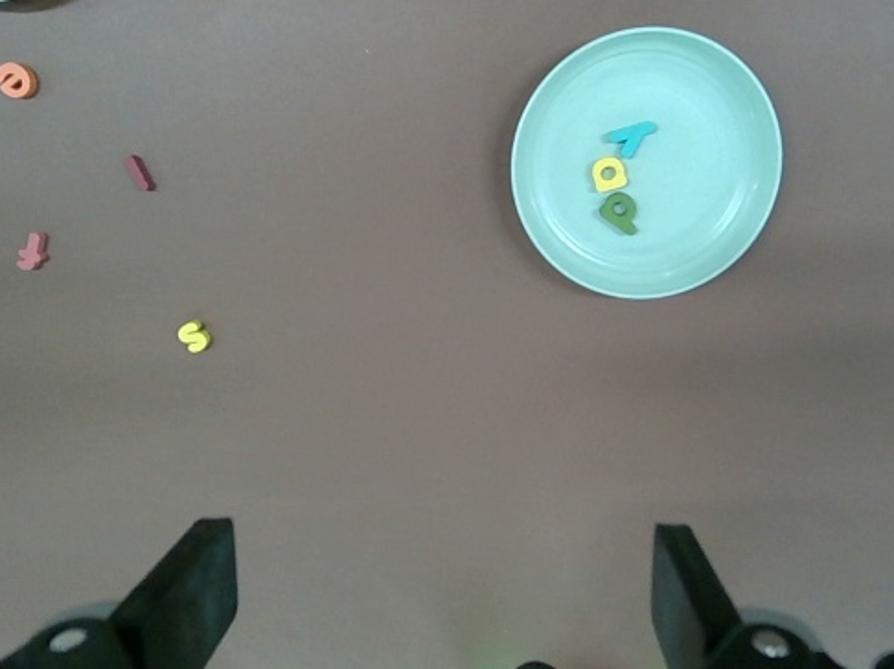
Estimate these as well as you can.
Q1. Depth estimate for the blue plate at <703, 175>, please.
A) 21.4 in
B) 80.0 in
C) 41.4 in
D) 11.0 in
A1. A

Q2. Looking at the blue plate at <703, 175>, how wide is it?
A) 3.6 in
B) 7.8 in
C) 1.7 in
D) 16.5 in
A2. B

